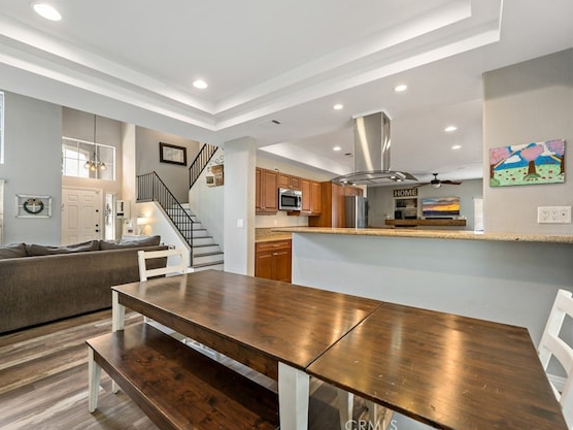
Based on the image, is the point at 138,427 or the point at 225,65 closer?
the point at 138,427

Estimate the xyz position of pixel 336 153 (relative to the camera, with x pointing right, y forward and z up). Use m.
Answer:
(1.08, 6.02, 1.35)

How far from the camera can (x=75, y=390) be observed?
1.90 metres

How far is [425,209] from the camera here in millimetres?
9938

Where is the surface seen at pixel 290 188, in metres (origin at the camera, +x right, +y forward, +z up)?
(0.07, 5.89, 0.58)

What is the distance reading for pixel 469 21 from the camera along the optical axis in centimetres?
196

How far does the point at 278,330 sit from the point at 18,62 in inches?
117

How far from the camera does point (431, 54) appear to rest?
2.21 metres

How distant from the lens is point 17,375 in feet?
6.65

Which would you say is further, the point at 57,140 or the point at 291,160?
the point at 57,140

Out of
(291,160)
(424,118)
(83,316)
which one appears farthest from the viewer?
(291,160)

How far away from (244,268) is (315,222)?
3.39 meters

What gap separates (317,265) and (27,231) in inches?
280

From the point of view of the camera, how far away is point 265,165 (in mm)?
5548

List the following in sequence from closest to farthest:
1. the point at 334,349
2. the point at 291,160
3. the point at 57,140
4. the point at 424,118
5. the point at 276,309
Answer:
the point at 334,349 < the point at 276,309 < the point at 424,118 < the point at 291,160 < the point at 57,140

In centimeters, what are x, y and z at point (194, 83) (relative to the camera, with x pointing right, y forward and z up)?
(-103, 299, 147)

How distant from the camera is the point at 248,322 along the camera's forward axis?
1.31 m

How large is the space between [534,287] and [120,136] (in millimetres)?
9817

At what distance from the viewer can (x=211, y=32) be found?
220cm

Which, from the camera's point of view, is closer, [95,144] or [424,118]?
[424,118]

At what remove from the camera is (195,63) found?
2.61 m

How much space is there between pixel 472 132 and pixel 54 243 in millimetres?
9158

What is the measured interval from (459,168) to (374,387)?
7.95m
